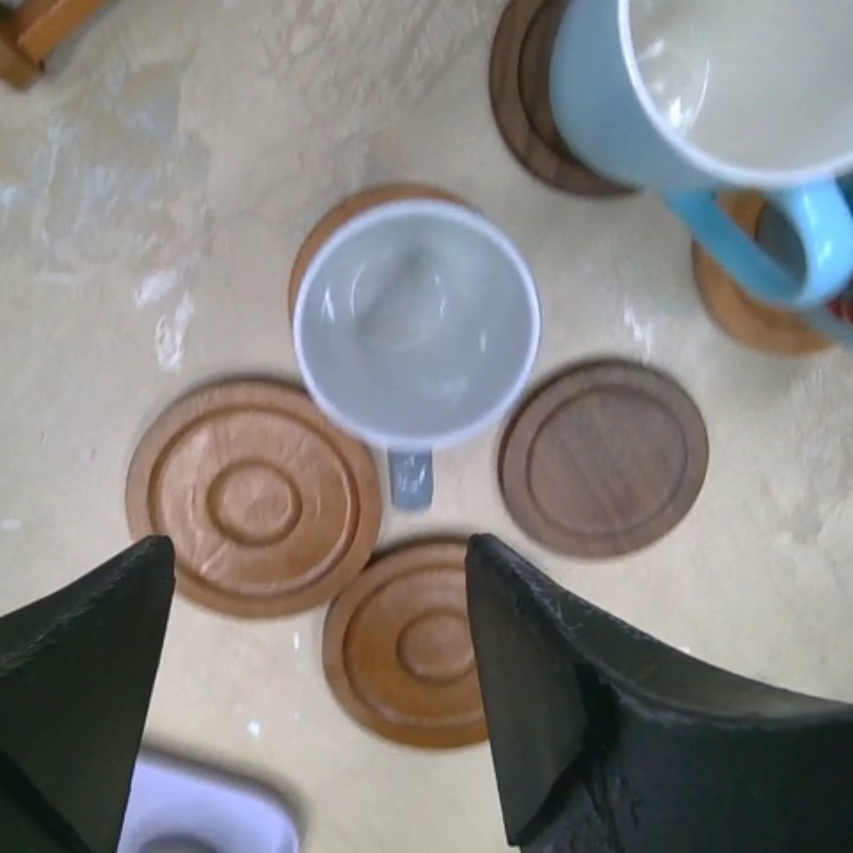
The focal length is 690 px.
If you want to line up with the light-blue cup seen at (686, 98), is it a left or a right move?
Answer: right
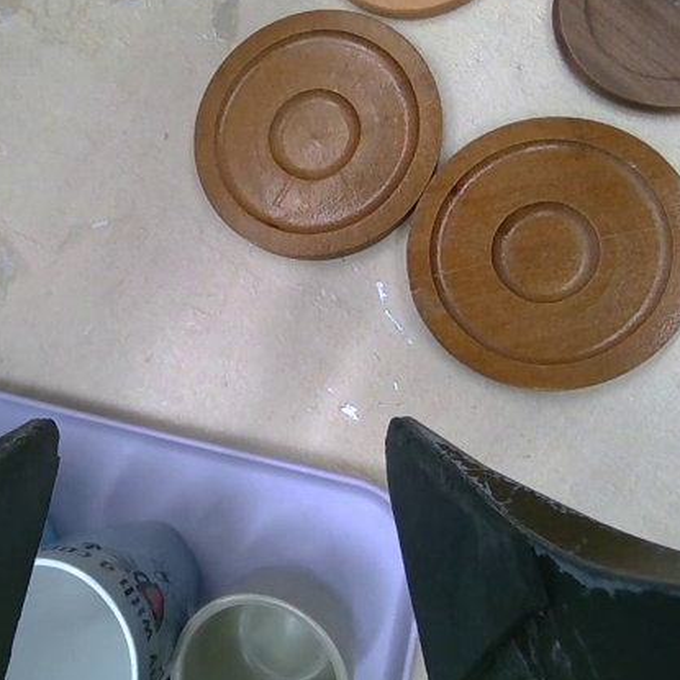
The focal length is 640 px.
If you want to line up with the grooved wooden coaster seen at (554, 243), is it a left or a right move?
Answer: right
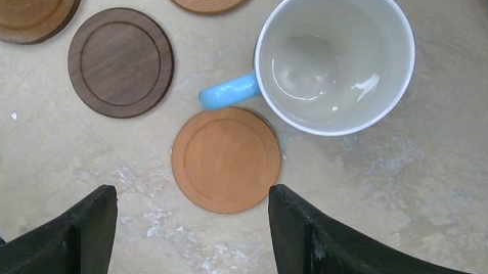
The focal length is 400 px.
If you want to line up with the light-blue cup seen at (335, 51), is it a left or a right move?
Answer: right
